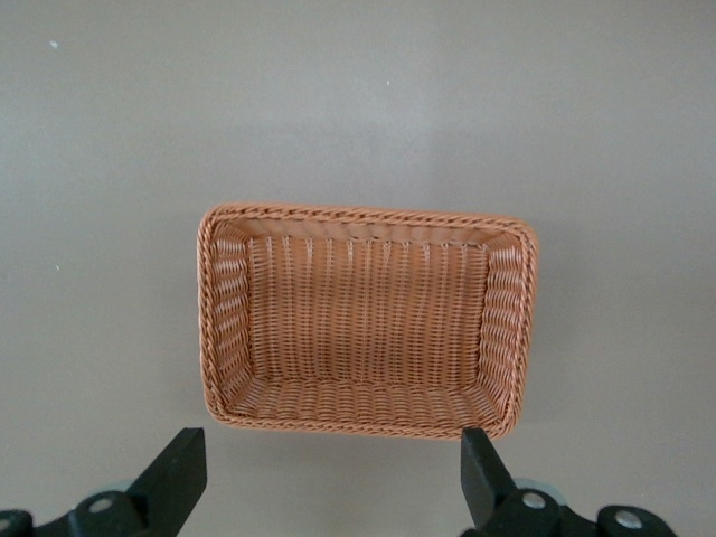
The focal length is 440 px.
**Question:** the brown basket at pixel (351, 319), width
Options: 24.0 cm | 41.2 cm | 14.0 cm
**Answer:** 24.0 cm

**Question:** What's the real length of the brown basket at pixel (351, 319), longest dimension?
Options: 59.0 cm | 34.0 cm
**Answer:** 34.0 cm

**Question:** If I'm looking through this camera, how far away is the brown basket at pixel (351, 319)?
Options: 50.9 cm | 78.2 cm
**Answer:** 50.9 cm

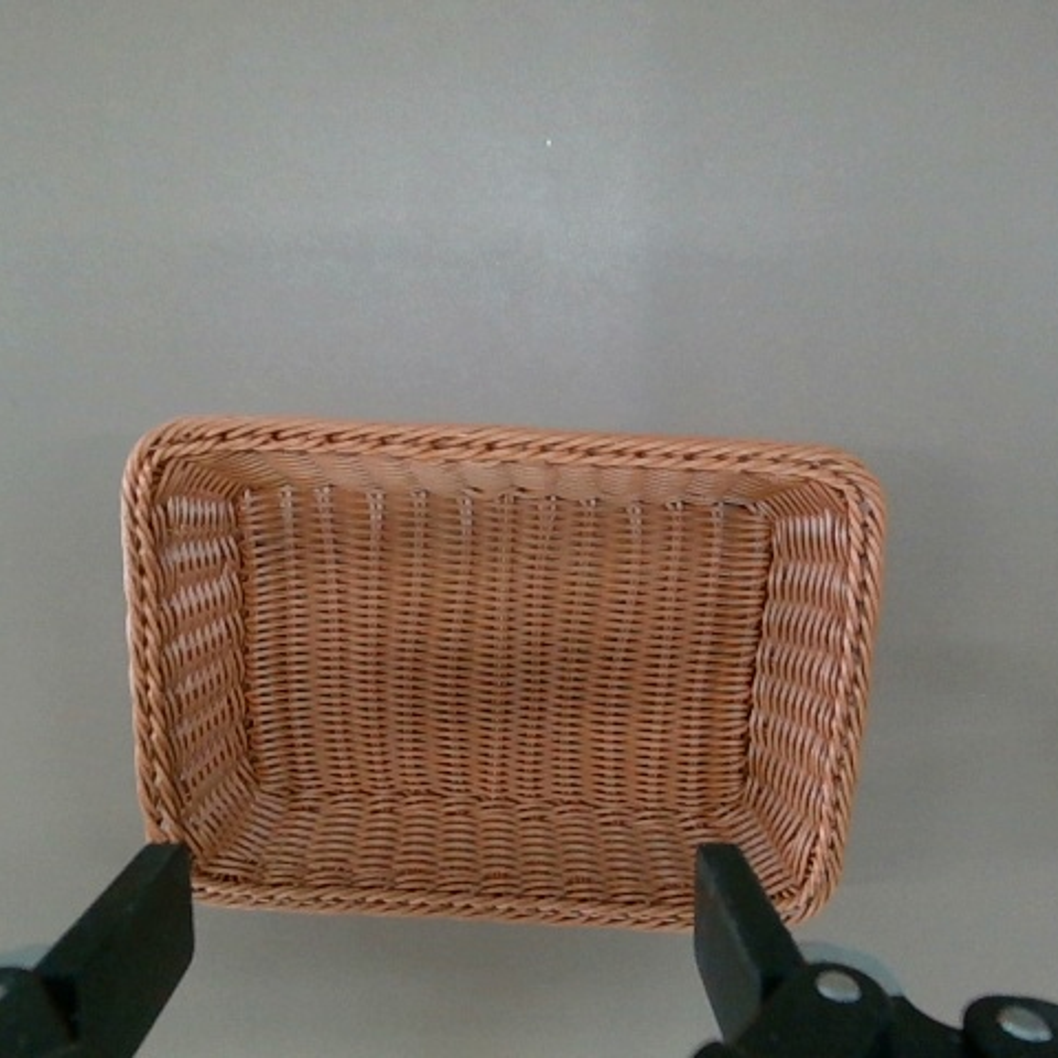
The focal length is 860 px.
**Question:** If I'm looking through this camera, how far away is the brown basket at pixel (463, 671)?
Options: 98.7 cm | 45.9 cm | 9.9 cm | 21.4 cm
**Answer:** 45.9 cm

